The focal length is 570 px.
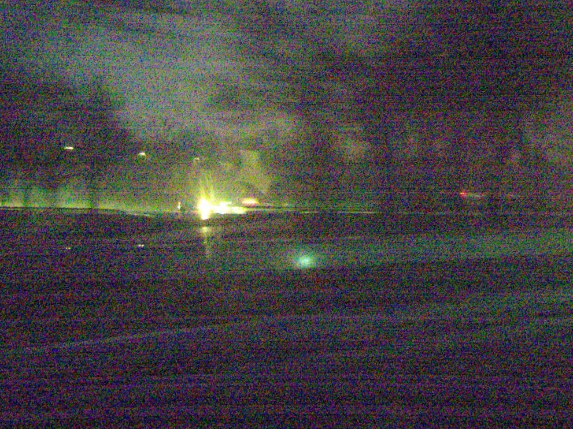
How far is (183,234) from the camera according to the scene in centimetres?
2082

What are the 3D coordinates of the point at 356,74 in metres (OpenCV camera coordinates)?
(1.53, -2.94, 12.26)

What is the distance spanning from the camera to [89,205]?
52.4 meters

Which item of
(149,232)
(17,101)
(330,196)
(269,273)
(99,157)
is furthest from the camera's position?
(99,157)

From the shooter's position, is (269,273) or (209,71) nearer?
(269,273)

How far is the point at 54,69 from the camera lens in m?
7.20

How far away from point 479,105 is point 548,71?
4.59 ft

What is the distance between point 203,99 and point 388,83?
7.56 m

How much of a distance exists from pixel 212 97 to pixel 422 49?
711 centimetres

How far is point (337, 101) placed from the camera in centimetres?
1424

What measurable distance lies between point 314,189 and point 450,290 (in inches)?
316

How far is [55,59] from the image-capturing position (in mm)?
7211

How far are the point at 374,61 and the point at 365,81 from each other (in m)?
0.64

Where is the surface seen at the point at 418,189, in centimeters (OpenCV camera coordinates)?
(550, -102, 2333)

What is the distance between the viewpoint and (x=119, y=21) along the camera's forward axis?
235 inches

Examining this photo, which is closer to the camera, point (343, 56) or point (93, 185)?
point (343, 56)

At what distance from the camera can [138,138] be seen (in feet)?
133

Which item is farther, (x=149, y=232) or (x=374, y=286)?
(x=149, y=232)

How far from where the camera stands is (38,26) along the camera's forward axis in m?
8.47

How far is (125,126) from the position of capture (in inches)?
1439

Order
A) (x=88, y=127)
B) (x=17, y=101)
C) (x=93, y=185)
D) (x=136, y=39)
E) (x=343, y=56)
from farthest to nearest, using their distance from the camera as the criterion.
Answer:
(x=93, y=185) → (x=88, y=127) → (x=343, y=56) → (x=136, y=39) → (x=17, y=101)

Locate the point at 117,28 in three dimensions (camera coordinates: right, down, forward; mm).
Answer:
(-1978, -2109, 6640)

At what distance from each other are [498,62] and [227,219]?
15723 mm
